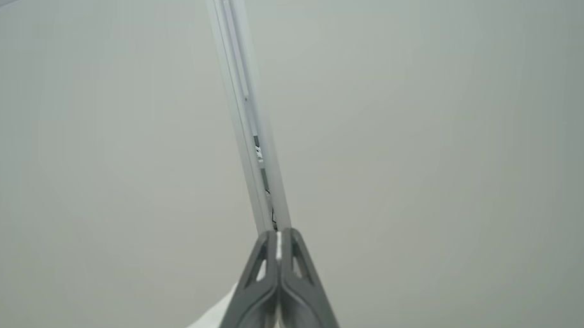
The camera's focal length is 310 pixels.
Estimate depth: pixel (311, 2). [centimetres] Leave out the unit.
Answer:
69.2
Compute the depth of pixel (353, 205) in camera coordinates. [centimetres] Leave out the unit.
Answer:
66.7
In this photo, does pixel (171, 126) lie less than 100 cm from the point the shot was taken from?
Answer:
yes
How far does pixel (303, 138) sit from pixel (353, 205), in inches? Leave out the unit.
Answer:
7.0
